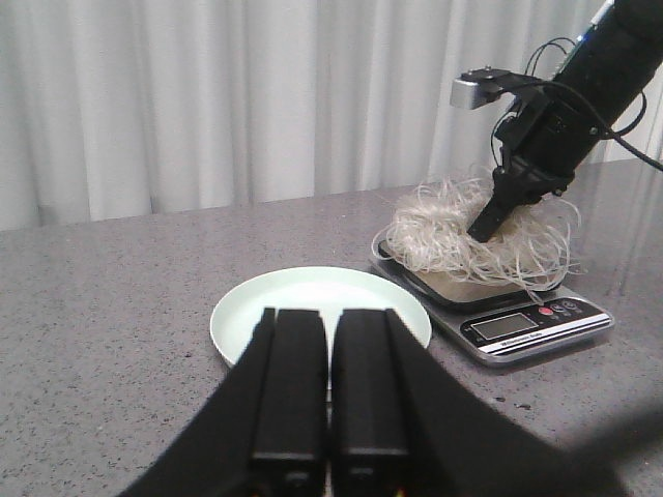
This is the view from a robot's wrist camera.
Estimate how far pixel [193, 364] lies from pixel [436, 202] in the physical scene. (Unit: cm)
26.3 centimeters

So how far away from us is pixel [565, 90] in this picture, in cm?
38.3 centimeters

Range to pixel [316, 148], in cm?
78.9 centimeters

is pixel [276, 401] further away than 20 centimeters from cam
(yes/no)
No

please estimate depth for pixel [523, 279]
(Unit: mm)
465 millimeters

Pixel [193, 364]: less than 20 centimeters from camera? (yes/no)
No

